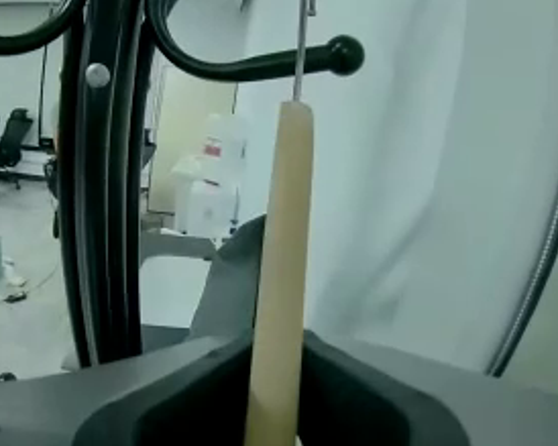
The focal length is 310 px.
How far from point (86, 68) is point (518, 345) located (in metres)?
0.490

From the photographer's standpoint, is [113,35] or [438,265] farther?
[438,265]

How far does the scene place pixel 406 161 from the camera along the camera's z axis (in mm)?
300

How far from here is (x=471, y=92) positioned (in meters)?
0.236

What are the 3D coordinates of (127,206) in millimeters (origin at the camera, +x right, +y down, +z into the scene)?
(-88, -8, 168)

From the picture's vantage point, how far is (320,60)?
0.141m

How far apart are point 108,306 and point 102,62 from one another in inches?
5.65

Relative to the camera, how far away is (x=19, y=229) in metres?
2.605

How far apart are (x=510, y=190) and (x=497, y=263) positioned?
85mm

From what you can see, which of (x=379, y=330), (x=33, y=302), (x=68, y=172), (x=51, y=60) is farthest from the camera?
(x=51, y=60)

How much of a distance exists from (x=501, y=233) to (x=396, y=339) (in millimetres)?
161

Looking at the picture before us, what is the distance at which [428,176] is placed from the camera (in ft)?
0.880

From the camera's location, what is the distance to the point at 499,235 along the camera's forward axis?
0.970ft

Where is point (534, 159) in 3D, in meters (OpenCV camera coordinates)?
(0.277, -0.060, 0.273)

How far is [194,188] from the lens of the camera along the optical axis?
188.1 cm

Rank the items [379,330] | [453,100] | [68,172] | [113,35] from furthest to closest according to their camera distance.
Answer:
[379,330] > [453,100] > [68,172] > [113,35]

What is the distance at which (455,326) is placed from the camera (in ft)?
1.080

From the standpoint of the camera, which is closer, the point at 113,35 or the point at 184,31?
the point at 113,35

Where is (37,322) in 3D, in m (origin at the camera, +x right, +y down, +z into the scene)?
(-1.529, 0.687, 1.658)

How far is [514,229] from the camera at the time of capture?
297mm

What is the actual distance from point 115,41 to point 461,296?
1.249 feet

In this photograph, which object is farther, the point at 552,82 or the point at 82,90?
the point at 552,82

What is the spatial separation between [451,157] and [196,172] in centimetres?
187.5
